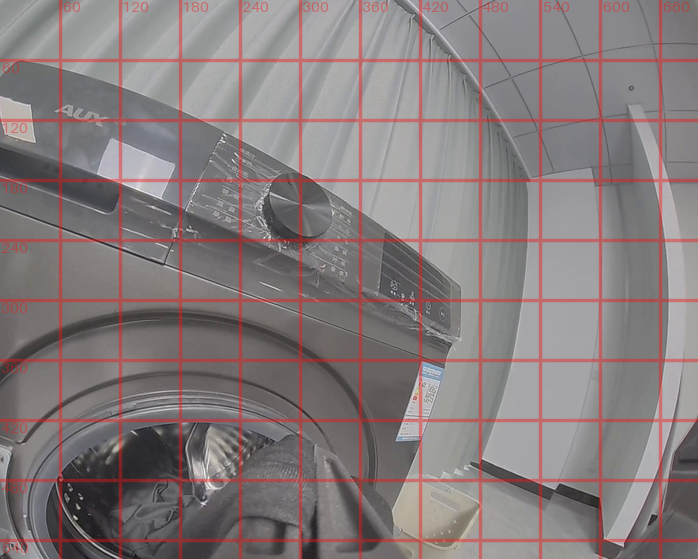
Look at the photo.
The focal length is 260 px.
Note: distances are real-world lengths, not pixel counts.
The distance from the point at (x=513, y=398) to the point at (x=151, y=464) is 2.53 m.
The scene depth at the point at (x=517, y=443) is 1.78 m.
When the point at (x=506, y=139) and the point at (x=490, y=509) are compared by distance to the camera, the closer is the point at (x=490, y=509).
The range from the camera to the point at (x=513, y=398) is 1.98 m.
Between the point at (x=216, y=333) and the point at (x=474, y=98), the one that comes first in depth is the point at (x=216, y=333).
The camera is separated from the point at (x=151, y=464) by 0.32 m.
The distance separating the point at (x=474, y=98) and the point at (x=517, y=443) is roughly 2.79 m.
